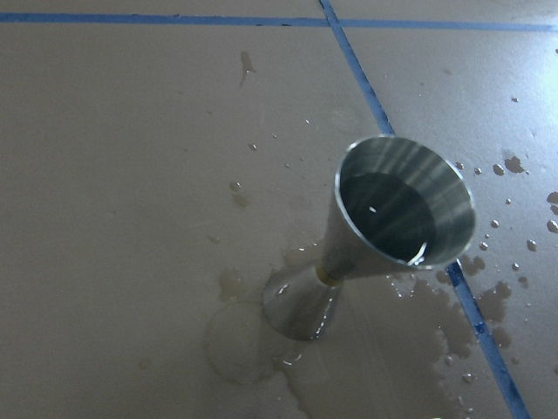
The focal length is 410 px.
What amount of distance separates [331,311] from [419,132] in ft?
0.546

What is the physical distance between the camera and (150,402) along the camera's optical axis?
0.184m

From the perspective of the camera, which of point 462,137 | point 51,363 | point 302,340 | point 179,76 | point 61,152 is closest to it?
point 51,363

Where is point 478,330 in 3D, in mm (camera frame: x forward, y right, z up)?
(241, 118, -71)

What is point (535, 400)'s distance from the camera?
0.229 metres

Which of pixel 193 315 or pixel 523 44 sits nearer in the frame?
pixel 193 315

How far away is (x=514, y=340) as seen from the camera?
9.62 inches

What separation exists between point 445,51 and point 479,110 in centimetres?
7.1

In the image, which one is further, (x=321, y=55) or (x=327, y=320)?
(x=321, y=55)

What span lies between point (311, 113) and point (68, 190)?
0.168 metres

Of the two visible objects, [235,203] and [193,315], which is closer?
[193,315]

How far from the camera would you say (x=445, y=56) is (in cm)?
37.0

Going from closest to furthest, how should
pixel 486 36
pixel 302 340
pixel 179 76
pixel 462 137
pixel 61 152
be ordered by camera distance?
pixel 302 340 → pixel 61 152 → pixel 179 76 → pixel 462 137 → pixel 486 36

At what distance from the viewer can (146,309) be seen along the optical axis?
203mm

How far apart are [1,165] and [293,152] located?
0.171 m

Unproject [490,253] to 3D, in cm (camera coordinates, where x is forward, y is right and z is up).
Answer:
(27.2, 14.2, -2.8)

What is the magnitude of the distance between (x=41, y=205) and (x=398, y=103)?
26.1 centimetres

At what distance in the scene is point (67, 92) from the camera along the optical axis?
10.03 inches

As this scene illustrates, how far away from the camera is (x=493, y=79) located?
0.371m

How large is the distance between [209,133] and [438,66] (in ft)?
0.735

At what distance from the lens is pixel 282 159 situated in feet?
0.883

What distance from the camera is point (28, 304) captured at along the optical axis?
19.2 centimetres

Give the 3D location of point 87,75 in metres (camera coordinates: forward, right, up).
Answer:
(0.265, -0.125, 0.089)
